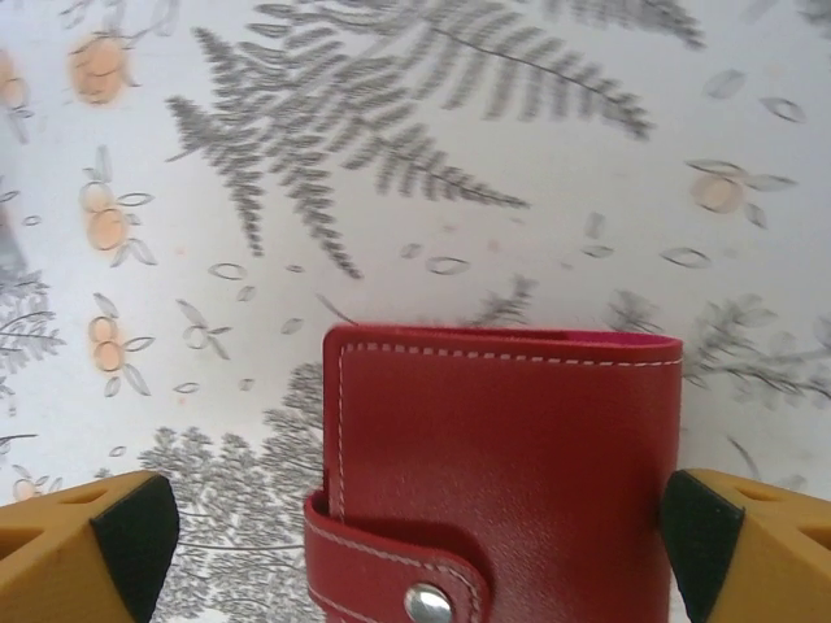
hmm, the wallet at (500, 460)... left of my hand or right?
Right.
